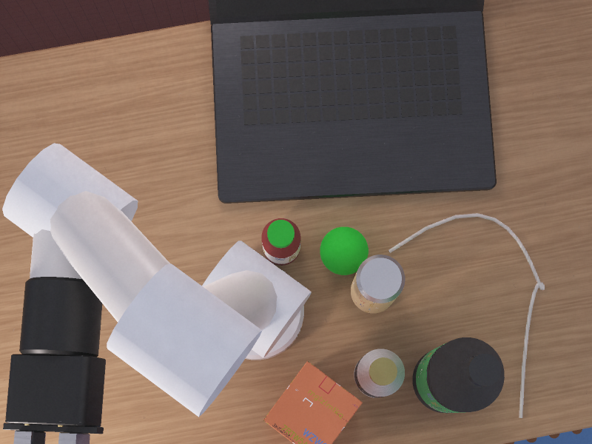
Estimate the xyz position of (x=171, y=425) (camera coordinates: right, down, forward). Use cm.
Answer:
(-14.5, 23.7, 141.3)

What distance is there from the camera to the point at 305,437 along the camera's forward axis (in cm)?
121.4

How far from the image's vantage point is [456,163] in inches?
57.16

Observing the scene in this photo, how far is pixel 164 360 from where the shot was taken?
94.1cm

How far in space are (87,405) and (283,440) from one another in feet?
1.261

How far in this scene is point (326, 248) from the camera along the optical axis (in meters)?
1.399

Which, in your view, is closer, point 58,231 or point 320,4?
point 58,231

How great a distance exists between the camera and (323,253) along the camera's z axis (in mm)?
1405

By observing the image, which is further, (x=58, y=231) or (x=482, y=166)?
(x=482, y=166)

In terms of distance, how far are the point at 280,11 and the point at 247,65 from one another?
0.076m

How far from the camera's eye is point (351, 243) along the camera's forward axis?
4.567 feet

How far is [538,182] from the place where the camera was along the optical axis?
146.1 centimetres

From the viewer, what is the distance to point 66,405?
3.528 ft

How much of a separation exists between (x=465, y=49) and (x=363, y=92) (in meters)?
0.136

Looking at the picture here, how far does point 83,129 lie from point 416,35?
0.420 metres

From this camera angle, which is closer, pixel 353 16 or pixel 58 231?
pixel 58 231

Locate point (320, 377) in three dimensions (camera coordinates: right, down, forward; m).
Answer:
(0.024, 0.157, 1.224)

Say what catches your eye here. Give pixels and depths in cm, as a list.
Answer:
- bottle (281, 241): 133.8 cm
- laptop (350, 98): 146.3 cm
